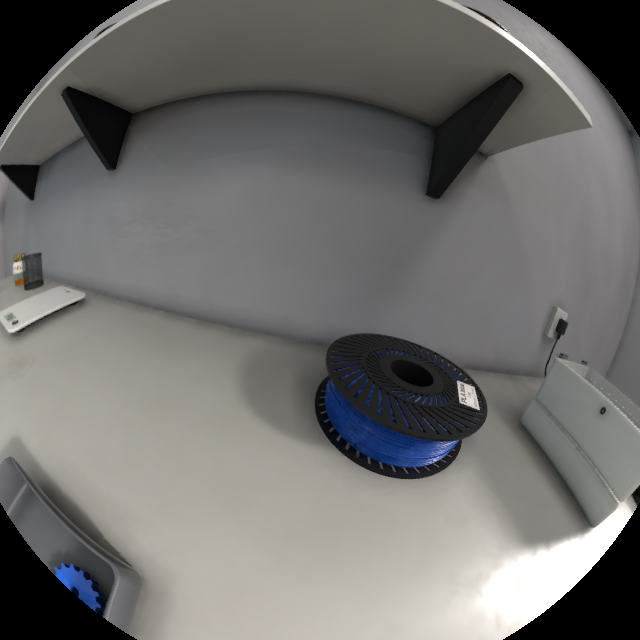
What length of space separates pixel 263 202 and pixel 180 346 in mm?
247

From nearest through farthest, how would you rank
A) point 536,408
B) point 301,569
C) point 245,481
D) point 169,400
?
point 301,569
point 245,481
point 169,400
point 536,408

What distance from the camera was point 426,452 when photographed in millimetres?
157

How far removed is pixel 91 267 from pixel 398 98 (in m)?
0.711

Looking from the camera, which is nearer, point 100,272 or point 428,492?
point 428,492

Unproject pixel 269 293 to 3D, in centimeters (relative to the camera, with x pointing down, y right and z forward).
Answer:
(-4.3, -8.2, 35.1)

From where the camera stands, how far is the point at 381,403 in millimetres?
171

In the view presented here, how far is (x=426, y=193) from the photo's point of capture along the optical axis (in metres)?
0.287

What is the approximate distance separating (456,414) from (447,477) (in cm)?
6.9

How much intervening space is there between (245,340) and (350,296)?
182 mm

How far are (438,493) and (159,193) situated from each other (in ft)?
1.885

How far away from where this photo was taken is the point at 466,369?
400 mm

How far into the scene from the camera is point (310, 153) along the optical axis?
0.891 ft

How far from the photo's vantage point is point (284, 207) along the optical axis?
0.303 m

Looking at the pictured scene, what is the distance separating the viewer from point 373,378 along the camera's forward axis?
0.668 feet

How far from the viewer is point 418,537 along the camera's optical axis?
0.324 ft

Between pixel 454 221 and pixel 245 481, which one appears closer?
pixel 245 481

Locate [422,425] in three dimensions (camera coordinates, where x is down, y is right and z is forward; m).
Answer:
(0.084, 0.081, 0.150)

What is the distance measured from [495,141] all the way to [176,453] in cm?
57.4

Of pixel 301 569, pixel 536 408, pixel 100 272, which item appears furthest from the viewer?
pixel 100 272

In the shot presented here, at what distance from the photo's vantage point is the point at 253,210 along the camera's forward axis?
303mm

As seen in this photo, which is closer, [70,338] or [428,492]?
[428,492]

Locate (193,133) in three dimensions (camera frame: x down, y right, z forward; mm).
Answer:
(-326, -221, 245)
